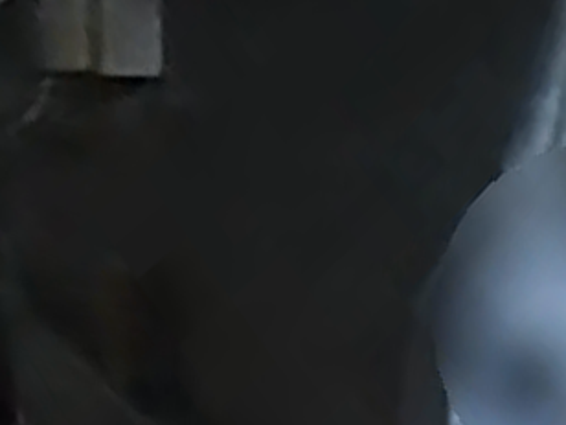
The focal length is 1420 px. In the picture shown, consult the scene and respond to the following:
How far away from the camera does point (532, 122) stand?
1.641ft

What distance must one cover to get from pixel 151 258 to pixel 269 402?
13.8cm

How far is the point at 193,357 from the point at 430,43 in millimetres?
258

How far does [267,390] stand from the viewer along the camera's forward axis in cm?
86.0

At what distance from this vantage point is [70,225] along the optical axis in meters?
1.007

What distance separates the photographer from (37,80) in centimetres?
87.9

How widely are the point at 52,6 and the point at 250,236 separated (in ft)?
0.601

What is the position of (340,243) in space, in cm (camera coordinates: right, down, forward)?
(3.3, 1.8, 82.3)

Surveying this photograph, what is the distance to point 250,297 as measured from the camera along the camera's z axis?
0.870m

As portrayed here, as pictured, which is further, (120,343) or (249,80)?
(120,343)

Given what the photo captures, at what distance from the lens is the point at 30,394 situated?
43.31 inches

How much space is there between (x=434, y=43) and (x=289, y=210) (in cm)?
14.4

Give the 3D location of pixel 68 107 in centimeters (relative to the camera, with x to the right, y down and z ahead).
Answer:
(-13.5, -6.6, 89.2)

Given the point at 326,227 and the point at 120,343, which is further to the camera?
the point at 120,343

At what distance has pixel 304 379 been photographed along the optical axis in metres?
0.835

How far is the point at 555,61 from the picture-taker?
1.616ft

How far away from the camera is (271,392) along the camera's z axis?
2.807 feet

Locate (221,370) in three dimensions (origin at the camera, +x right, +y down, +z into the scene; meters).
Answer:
(-0.038, 0.097, 0.879)

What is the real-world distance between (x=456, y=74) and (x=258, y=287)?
0.191 metres

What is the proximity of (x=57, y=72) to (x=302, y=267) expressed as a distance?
0.192m

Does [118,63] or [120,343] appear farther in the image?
[120,343]
